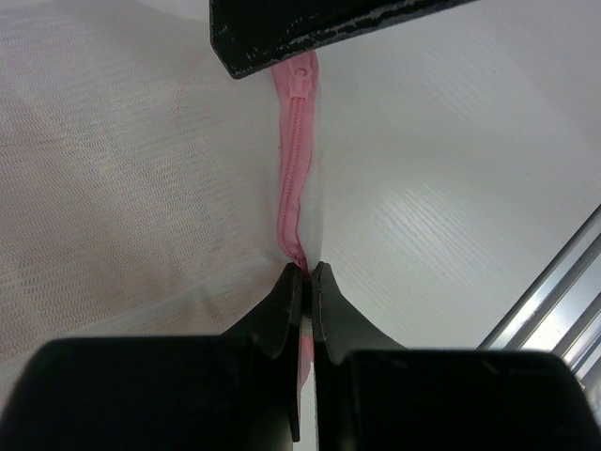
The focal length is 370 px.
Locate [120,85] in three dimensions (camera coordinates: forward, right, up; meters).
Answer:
(0.240, -0.122, 0.093)

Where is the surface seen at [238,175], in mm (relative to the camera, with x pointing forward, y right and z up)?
(251, -46, 35)

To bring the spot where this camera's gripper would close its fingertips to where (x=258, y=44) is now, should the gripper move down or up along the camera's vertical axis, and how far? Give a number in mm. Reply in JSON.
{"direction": "up", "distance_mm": 66}

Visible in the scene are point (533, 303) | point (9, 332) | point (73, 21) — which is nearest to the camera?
point (9, 332)

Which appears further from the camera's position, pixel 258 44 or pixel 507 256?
pixel 507 256

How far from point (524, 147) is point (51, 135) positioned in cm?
32.7

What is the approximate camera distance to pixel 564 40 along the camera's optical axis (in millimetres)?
279

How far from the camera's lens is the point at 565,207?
0.28m

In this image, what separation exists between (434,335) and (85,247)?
24.0cm

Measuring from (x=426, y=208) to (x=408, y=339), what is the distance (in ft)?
0.31

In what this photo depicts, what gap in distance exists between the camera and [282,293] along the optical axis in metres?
0.11

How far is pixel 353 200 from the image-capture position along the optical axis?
10.14 inches

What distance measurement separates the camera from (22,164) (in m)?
0.22

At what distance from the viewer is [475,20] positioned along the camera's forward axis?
0.893 feet

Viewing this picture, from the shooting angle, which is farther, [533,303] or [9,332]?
[533,303]

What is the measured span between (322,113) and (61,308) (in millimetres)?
209

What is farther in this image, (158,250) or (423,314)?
(423,314)

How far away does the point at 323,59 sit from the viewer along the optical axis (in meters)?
0.26

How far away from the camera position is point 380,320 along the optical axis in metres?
0.26

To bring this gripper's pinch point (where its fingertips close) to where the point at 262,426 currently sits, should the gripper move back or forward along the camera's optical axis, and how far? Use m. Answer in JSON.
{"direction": "back", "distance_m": 0.097}

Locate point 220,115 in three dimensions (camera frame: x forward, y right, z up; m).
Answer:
(0.252, -0.059, 0.076)

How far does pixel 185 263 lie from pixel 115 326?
57mm

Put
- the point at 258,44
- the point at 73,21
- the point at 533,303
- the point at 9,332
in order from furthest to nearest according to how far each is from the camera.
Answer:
1. the point at 533,303
2. the point at 73,21
3. the point at 9,332
4. the point at 258,44

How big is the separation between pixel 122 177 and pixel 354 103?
164mm

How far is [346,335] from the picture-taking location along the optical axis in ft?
0.26

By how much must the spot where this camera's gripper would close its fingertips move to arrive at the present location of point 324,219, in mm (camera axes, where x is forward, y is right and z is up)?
(106, 12, 24)

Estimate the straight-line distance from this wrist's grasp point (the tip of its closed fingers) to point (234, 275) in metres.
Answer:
0.11
